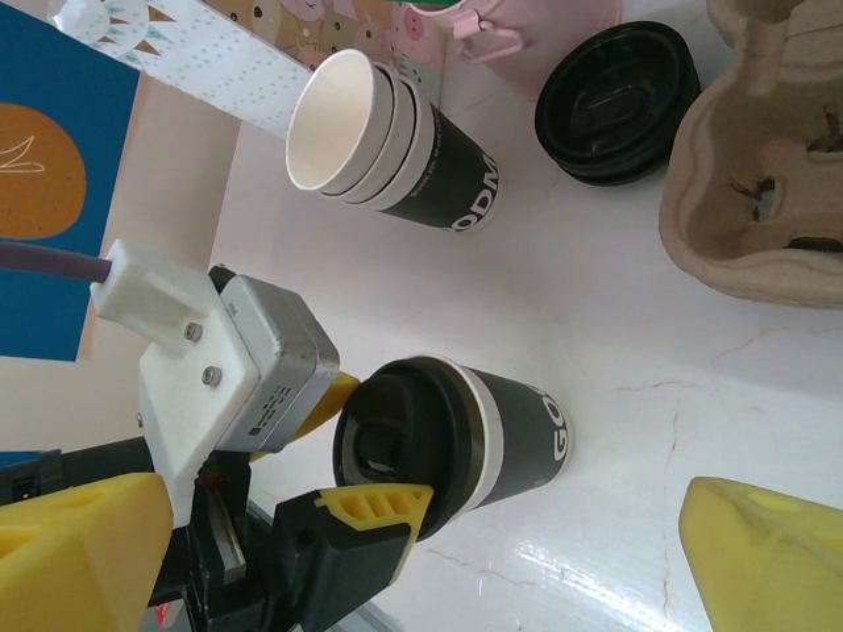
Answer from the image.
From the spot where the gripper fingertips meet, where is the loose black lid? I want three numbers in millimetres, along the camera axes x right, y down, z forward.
118, -163, 215
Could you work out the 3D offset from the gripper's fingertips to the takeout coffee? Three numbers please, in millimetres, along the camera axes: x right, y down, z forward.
47, 22, 166
